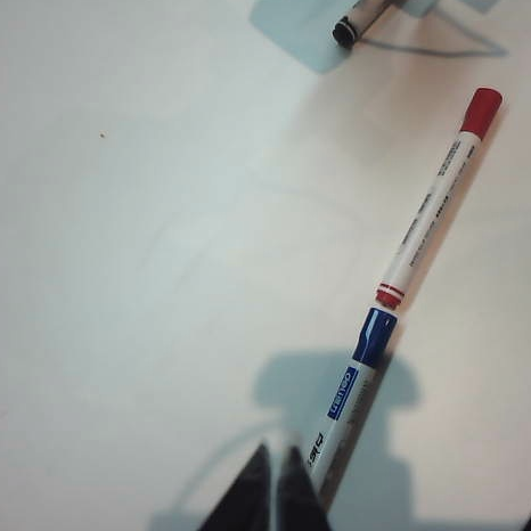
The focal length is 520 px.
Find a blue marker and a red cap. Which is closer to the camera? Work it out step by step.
Blue marker: at (346, 408), depth ≈ 27.2 cm
Red cap: at (485, 100), depth ≈ 30.9 cm
Depths: 27.2 < 30.9
Closer to the camera: blue marker
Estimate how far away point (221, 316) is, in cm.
31.4
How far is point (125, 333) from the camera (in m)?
0.321
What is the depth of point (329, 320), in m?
0.302
